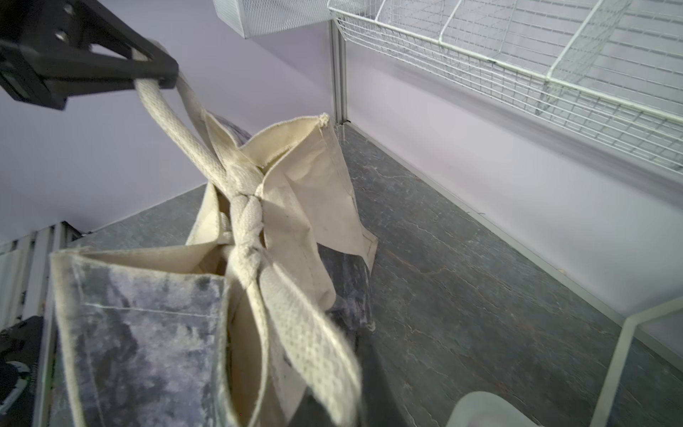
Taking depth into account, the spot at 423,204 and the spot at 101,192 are 72 centimetres apart.
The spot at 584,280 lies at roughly 41 centimetres from the camera.
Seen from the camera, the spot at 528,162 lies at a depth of 40 centimetres.
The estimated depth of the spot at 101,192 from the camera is 53 centimetres.
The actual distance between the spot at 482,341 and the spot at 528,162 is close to 28 centimetres.
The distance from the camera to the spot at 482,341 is 35 centimetres.
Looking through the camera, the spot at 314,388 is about 6 centimetres away.
